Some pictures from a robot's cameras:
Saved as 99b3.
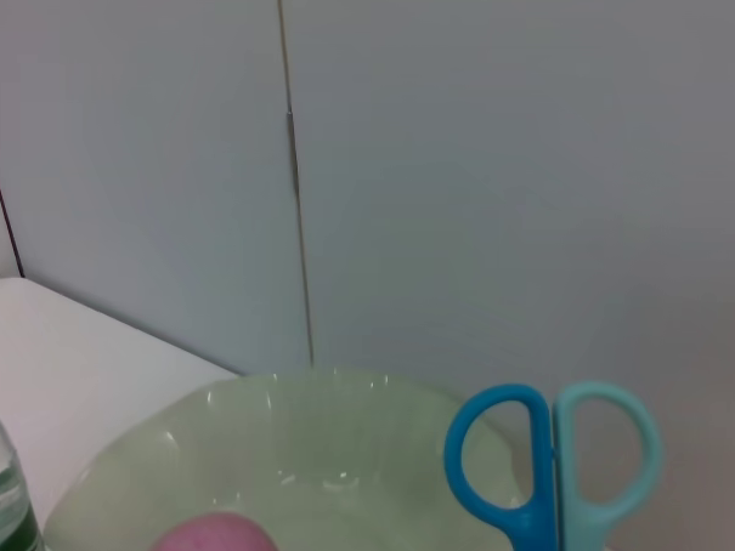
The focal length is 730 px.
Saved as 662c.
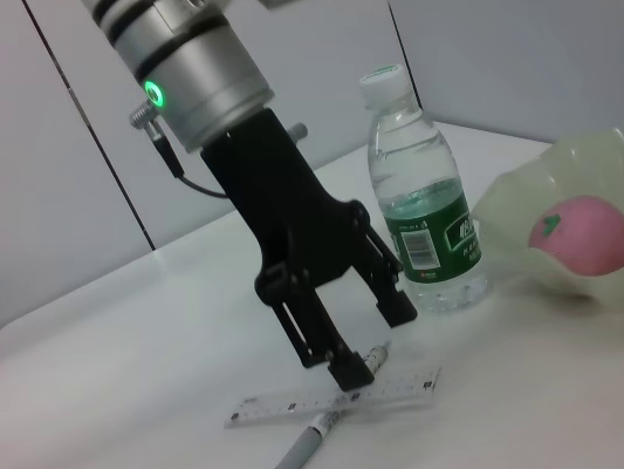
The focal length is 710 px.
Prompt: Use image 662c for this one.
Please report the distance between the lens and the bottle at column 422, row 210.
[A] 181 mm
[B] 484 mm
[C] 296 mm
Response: [B] 484 mm

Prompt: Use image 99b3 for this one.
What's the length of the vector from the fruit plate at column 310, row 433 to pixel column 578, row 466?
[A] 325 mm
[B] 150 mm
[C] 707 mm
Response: [B] 150 mm

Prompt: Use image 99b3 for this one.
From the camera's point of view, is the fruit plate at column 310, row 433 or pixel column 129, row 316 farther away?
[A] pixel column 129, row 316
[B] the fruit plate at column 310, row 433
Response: [A] pixel column 129, row 316

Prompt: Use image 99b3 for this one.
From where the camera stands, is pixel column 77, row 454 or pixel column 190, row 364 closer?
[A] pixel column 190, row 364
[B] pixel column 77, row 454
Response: [B] pixel column 77, row 454

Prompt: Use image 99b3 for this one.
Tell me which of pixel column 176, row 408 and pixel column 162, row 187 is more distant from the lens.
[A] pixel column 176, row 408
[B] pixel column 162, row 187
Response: [B] pixel column 162, row 187

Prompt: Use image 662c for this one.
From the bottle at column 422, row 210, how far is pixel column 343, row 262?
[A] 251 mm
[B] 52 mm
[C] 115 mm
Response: [C] 115 mm

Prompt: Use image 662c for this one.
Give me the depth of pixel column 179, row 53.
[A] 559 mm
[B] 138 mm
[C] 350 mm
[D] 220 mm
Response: [C] 350 mm

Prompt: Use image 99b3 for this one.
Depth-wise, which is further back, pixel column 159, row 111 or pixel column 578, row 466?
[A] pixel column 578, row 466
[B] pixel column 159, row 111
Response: [B] pixel column 159, row 111

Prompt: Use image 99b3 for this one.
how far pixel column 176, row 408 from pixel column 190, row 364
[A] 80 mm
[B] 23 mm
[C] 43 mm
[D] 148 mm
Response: [D] 148 mm

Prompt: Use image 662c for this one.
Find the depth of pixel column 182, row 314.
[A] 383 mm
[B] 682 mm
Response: [B] 682 mm

